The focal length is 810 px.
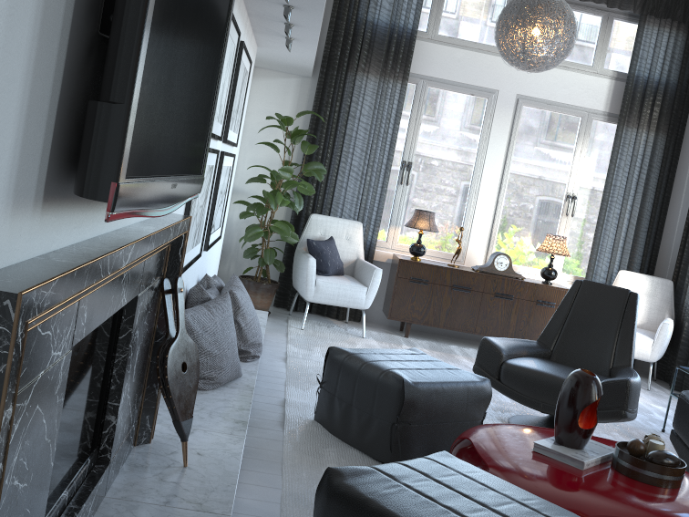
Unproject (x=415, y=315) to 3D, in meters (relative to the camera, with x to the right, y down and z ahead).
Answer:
(0.55, 0.44, 6.29)

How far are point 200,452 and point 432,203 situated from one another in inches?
171

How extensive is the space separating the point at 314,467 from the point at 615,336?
2.09m

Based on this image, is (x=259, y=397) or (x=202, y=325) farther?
(x=259, y=397)

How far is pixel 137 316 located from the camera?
2.23m

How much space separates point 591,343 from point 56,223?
3.68 metres

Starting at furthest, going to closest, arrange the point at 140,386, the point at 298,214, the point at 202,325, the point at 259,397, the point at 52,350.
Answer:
1. the point at 298,214
2. the point at 259,397
3. the point at 202,325
4. the point at 140,386
5. the point at 52,350

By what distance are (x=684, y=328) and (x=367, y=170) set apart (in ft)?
9.02

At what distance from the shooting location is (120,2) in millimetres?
1262

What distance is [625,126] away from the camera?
21.7ft

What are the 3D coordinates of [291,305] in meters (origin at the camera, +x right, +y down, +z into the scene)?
(-0.43, 0.38, 6.54)

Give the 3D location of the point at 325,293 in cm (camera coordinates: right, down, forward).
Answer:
(-14, 25, 588)

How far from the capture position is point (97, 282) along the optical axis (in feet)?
4.72

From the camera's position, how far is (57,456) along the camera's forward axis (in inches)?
70.5

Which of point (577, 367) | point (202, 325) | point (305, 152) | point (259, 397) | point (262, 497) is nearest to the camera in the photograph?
point (262, 497)

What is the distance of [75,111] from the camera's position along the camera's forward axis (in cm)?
138

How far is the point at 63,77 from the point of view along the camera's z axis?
128 cm

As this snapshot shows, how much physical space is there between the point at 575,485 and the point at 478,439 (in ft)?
1.54

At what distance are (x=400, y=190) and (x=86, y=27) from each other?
212 inches

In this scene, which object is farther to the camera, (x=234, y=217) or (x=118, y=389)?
(x=234, y=217)

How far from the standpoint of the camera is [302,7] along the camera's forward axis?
378cm

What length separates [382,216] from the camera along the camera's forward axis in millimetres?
6707

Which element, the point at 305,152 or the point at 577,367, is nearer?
the point at 577,367
